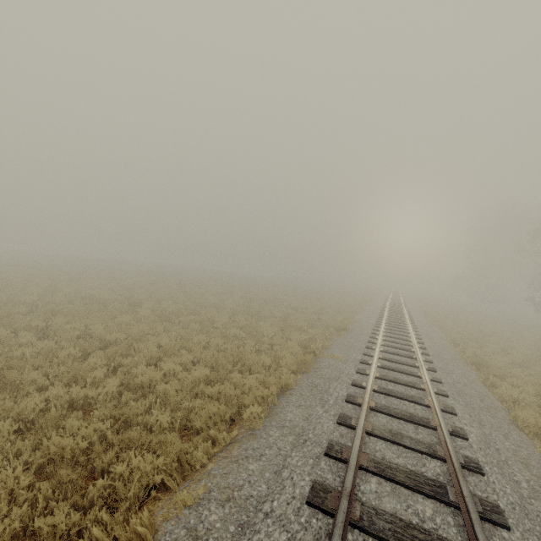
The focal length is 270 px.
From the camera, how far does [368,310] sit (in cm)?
2453

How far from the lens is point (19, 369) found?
280 inches

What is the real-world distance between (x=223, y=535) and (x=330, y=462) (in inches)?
77.3

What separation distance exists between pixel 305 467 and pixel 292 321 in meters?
11.7

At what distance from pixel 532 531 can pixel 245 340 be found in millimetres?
9271

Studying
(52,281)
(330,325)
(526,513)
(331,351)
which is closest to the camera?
(526,513)

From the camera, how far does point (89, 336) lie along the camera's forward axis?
10.3 metres

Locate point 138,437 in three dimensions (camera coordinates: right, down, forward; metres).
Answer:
(-2.22, 2.80, 4.53)

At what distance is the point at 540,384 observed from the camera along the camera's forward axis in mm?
10930

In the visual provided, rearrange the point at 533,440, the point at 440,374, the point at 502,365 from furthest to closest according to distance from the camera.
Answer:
the point at 502,365 > the point at 440,374 > the point at 533,440

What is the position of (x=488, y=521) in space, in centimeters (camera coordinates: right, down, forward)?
(296, 340, 367)

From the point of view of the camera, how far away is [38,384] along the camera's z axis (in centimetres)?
655

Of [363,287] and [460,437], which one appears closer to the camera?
[460,437]

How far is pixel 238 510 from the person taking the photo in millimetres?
3570

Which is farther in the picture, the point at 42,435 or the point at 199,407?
the point at 199,407

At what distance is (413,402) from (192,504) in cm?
576

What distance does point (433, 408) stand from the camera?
21.7 ft

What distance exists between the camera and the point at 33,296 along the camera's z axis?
15.0 meters

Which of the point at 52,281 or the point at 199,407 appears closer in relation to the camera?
the point at 199,407

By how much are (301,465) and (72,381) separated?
5688 mm

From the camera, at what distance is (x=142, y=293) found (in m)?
20.1

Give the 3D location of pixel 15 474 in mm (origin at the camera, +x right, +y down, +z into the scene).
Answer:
(-3423, 2742, 3633)
